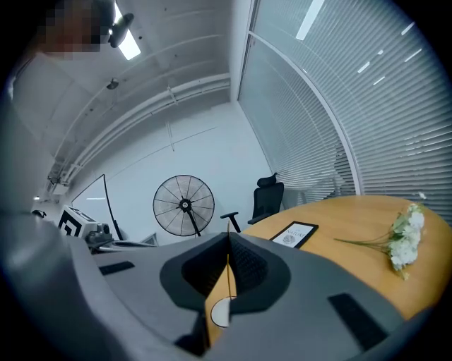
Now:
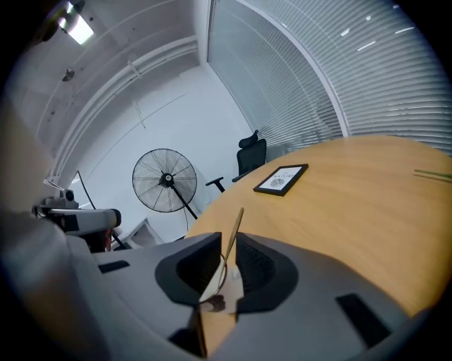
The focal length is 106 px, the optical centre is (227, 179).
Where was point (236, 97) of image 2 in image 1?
[260, 138]
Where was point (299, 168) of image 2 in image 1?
[310, 228]
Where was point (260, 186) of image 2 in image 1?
[274, 240]
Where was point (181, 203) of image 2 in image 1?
[194, 230]
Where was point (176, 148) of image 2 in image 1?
[199, 177]
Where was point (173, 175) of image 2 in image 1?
[191, 202]
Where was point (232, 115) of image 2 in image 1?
[254, 153]
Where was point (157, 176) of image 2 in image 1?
[177, 200]
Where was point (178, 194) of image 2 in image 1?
[192, 220]
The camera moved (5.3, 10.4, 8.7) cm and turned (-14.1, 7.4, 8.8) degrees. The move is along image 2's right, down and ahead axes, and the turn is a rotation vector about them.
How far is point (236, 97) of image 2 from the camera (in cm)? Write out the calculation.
Same point in image 1: (260, 138)
Lens distortion: too large to triangulate
Depth ~ 117.8 cm
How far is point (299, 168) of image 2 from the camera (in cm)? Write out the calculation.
Same point in image 1: (310, 228)
Lens distortion: too large to triangulate
Depth ~ 37.8 cm
